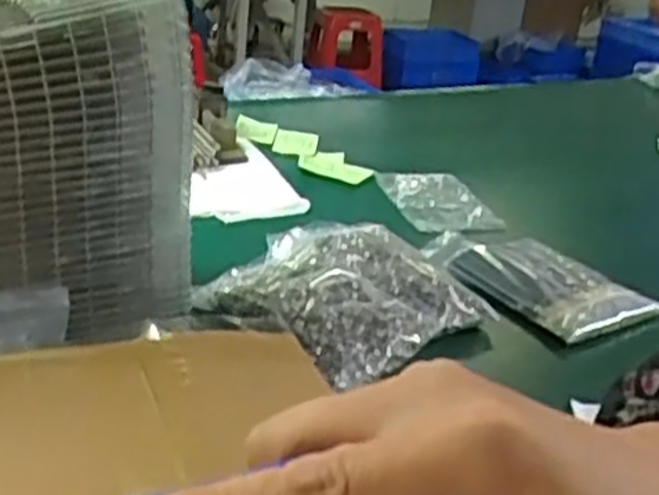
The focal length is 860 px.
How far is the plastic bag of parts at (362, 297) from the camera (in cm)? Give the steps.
Edges: (191, 297), (497, 319)
Real size ~ 34.7 cm
Apparent size = sqrt((497 - 191)**2 + (319 - 297)**2) = 307 px
Distance from the camera = focal length * real size / apparent size = 860 * 34.7 / 307 = 97.2 cm
